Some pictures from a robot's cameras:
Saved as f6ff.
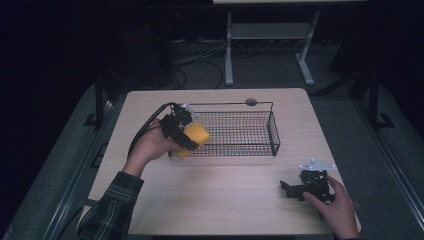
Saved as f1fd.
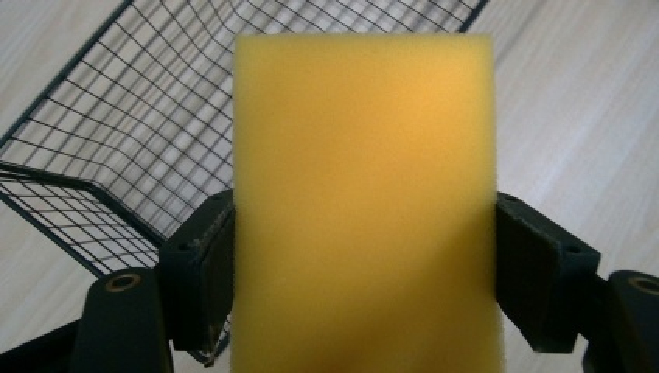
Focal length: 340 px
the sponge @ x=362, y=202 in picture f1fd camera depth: 82 mm
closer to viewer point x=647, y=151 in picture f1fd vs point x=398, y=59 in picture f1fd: point x=398, y=59 in picture f1fd
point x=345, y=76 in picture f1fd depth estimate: 81 mm
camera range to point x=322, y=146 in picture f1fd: 82 mm
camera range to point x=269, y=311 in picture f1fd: 83 mm
